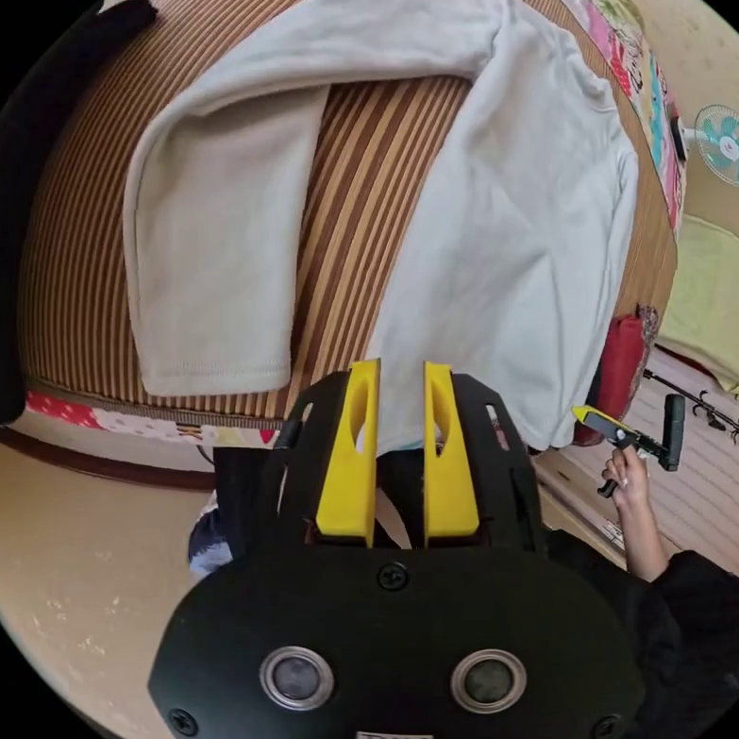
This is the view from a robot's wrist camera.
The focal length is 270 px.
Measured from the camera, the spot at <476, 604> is 37 mm away.
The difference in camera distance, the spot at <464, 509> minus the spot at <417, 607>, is 23 mm.
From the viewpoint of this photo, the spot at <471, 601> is 38 mm away.
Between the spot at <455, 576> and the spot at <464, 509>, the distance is 21 mm.
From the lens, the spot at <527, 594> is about 37 mm away.
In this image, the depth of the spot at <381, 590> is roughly 43 mm.
